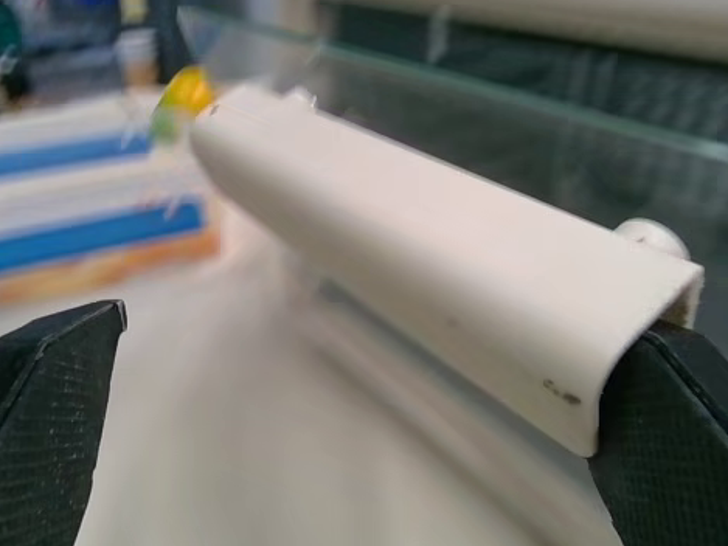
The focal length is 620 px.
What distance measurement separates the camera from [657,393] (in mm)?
74

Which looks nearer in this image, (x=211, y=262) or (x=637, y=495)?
(x=637, y=495)

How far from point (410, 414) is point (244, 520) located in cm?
8.5

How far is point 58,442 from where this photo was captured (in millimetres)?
72

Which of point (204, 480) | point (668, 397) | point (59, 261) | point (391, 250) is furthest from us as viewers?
point (59, 261)

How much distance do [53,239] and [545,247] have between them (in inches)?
11.60

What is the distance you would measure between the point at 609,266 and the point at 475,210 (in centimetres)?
2.3

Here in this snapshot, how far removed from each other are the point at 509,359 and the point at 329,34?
0.188 metres

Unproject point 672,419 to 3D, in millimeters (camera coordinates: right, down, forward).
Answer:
(35, 17, 72)

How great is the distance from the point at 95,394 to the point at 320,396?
20.1cm

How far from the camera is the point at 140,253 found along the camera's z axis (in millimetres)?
347

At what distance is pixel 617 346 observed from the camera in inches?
3.06

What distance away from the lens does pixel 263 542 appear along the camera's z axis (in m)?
0.217

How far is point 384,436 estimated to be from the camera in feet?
0.853

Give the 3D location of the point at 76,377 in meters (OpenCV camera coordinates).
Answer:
(-0.038, 0.014, 0.079)

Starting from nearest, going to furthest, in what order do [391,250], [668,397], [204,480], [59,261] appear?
[668,397], [391,250], [204,480], [59,261]

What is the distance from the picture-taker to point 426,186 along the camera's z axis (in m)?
0.109

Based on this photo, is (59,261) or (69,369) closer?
(69,369)

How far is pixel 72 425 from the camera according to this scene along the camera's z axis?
76 millimetres

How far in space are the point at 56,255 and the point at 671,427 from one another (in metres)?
0.317

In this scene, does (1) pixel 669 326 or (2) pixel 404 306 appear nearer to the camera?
(1) pixel 669 326

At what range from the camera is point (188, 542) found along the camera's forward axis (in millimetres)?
215

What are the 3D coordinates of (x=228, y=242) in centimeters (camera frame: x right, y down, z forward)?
(-9.3, -2.1, 41.5)
